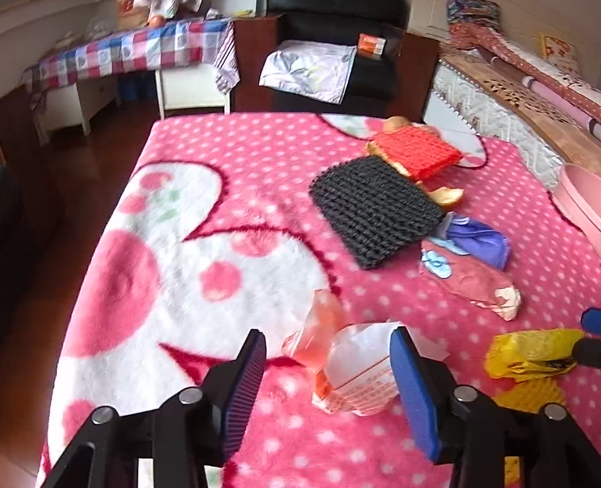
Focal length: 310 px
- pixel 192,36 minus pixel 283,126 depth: 77.0 centimetres
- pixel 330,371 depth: 13.2 centimetres
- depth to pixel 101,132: 146.8 centimetres
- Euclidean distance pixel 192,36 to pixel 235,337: 144.5 centimetres
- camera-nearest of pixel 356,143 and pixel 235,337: pixel 235,337
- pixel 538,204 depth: 30.5 centimetres
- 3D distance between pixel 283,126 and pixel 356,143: 8.9 centimetres
